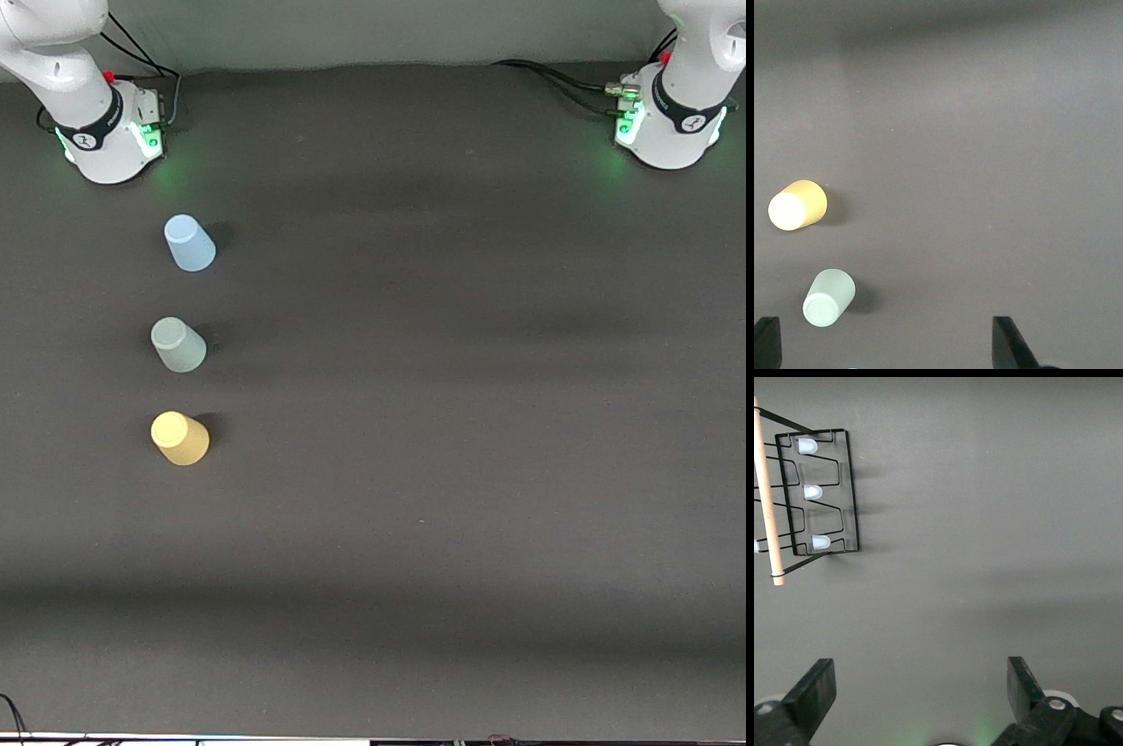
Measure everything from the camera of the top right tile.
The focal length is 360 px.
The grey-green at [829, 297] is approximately 6.7 centimeters in width.
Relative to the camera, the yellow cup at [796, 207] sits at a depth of 52.6 centimeters.
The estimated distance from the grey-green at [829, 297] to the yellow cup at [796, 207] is 14.4 centimeters.
